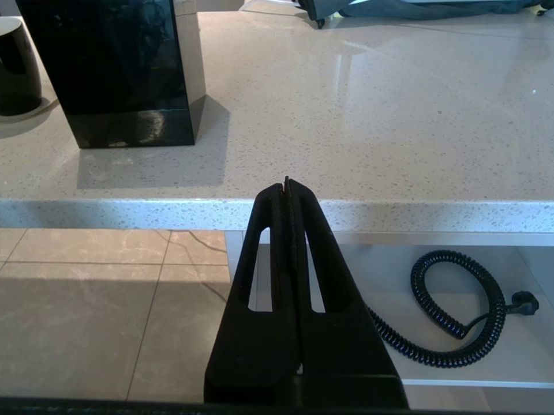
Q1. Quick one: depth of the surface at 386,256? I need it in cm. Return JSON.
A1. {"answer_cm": 76.4}

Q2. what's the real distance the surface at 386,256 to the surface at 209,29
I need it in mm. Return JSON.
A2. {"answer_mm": 543}

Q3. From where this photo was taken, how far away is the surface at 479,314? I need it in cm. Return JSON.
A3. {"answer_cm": 68.1}

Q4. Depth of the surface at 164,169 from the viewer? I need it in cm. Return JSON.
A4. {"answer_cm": 35.7}

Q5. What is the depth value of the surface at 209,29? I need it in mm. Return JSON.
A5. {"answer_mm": 632}

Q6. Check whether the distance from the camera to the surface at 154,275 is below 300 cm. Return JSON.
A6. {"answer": true}

